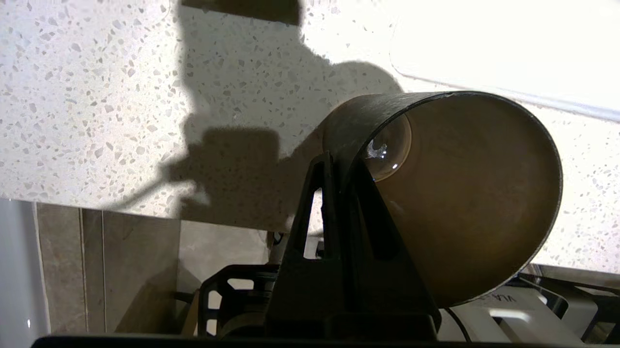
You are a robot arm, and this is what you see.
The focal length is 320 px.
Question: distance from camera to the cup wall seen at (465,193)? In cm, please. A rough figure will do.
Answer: 15 cm

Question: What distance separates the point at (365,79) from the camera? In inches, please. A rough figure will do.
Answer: 8 in

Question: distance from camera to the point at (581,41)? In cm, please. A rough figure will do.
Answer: 21 cm

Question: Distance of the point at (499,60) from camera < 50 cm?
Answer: yes

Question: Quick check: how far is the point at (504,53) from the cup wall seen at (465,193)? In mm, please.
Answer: 117 mm

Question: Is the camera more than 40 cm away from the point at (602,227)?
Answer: no

